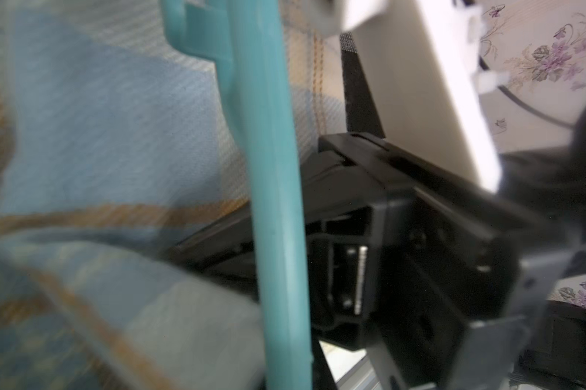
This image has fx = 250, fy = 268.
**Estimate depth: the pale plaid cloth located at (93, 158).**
7.3 cm

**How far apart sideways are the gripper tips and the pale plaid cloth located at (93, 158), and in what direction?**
6.0 cm to the left

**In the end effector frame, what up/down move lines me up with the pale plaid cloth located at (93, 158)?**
6.7 cm up

